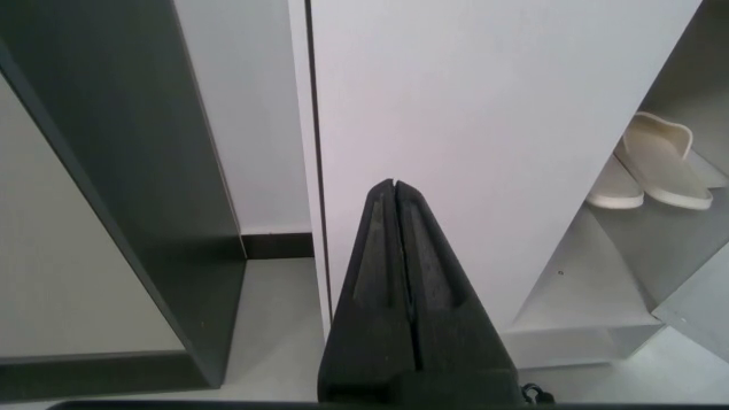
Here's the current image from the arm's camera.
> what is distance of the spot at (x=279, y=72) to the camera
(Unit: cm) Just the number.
47.0
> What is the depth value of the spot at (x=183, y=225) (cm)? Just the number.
42.2
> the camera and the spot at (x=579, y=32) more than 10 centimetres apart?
Yes
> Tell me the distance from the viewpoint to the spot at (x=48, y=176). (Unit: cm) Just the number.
25.7
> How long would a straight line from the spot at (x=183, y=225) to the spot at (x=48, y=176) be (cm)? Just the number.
17.1
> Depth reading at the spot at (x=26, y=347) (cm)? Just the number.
41.8
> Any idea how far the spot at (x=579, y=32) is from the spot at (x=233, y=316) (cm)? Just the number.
57.6
